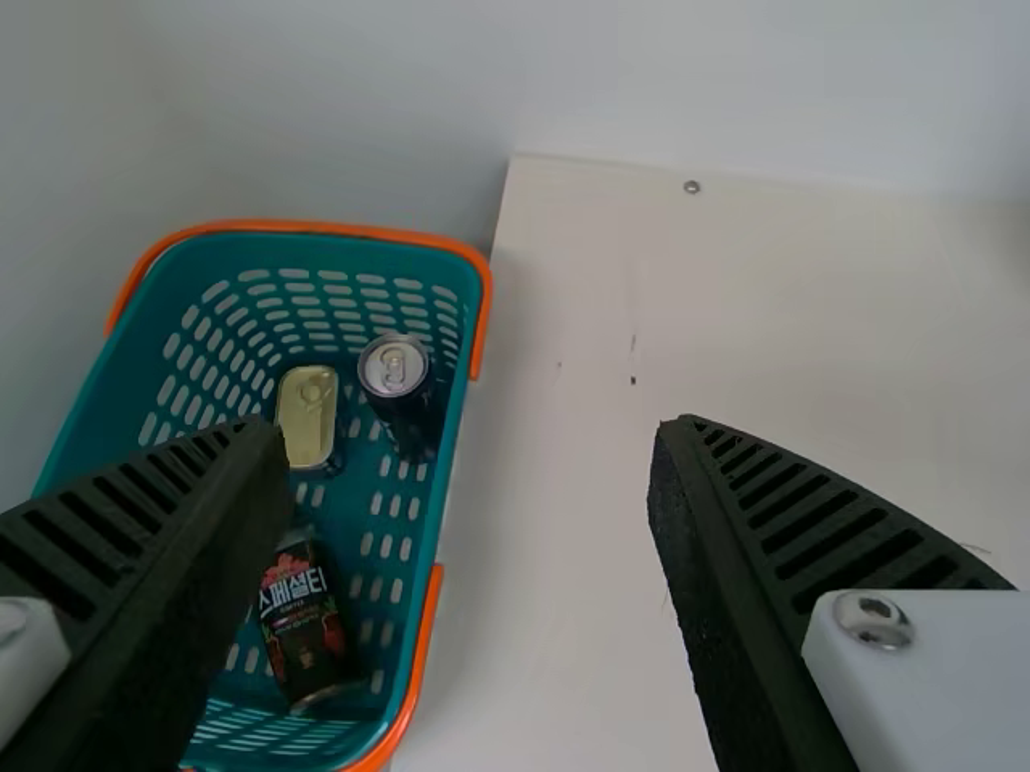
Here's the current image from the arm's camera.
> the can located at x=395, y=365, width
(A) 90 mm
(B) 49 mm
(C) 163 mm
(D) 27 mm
B
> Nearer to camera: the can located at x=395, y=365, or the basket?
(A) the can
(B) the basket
A
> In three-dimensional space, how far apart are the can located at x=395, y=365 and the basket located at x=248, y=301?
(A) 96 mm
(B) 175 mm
B
